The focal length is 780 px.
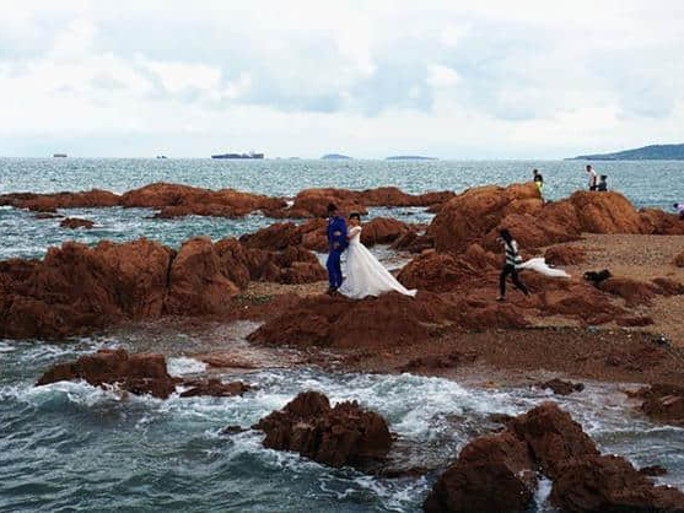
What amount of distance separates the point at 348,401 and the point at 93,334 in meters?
9.17

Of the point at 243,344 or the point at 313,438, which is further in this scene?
the point at 243,344

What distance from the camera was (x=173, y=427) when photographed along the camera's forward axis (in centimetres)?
1188

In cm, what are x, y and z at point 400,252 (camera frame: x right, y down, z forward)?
(251, -18, 3317)

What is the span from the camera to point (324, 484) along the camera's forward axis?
388 inches

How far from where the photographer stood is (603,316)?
17349 mm

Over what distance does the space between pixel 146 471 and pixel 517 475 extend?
15.8 ft

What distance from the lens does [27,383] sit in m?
14.3

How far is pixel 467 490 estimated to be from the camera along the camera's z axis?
357 inches

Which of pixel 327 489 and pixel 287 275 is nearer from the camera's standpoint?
pixel 327 489

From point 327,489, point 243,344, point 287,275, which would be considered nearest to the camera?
point 327,489

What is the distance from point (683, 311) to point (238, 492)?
12229 mm

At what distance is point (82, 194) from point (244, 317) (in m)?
50.9

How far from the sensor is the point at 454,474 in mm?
9211

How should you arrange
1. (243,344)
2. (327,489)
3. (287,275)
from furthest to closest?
1. (287,275)
2. (243,344)
3. (327,489)

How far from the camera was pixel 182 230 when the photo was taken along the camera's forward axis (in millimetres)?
44978

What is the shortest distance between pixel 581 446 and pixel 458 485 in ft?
6.39

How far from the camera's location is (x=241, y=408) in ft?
41.7

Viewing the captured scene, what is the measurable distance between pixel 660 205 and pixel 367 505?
2316 inches

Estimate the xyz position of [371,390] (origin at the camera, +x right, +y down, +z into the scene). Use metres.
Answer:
(0.51, 2.32, 13.42)

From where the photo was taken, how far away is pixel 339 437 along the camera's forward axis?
10509 mm

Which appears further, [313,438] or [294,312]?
[294,312]

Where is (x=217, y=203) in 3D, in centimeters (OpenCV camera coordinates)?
(-960, -413, 6010)
